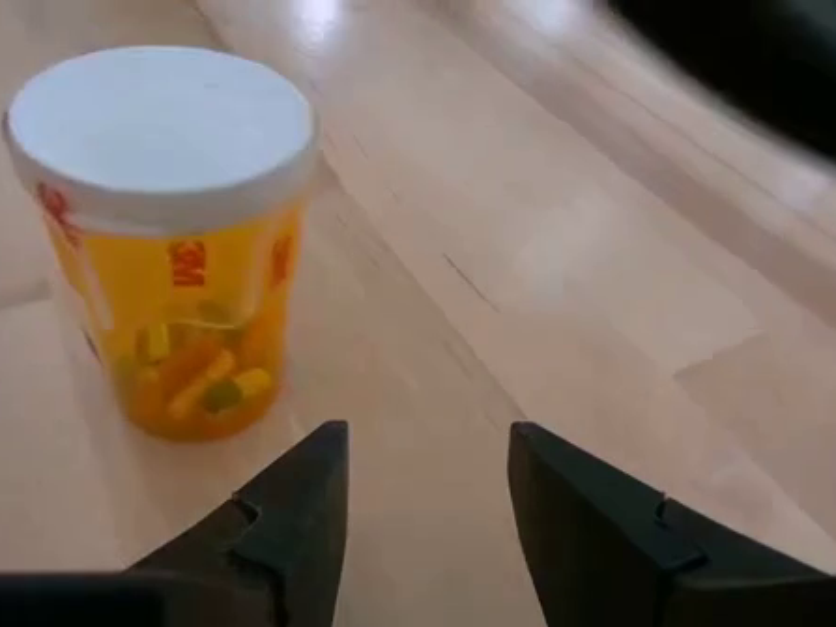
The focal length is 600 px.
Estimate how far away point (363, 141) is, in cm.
21.7
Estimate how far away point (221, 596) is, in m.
0.042
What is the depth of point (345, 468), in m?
0.090
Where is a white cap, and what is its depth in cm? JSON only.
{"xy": [165, 131], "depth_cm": 8.3}
